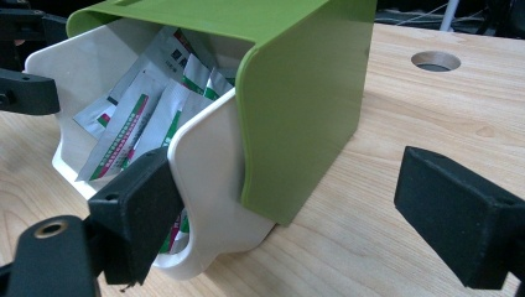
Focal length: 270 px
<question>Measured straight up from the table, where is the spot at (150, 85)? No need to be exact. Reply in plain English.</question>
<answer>The spot at (150, 85) is 9 centimeters above the table.</answer>
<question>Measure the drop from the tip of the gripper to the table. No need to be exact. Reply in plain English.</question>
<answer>To bring its tips level with the table, the hand must descend 8 centimeters.</answer>
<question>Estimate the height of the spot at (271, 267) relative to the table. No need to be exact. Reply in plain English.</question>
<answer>Relative to the table, the height of the spot at (271, 267) is 0 centimeters.</answer>
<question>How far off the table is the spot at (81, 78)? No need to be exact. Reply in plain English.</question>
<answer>Relative to the table, the height of the spot at (81, 78) is 10 centimeters.</answer>
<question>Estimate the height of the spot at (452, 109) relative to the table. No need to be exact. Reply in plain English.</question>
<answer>Relative to the table, the height of the spot at (452, 109) is 0 centimeters.</answer>
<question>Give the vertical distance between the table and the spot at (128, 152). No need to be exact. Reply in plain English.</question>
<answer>The spot at (128, 152) is 6 centimeters above the table.</answer>
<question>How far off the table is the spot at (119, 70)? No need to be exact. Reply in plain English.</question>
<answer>Measured up from the table, the spot at (119, 70) is at 9 centimeters.</answer>
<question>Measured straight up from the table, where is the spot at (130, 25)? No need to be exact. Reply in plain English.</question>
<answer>Relative to the table, the height of the spot at (130, 25) is 11 centimeters.</answer>
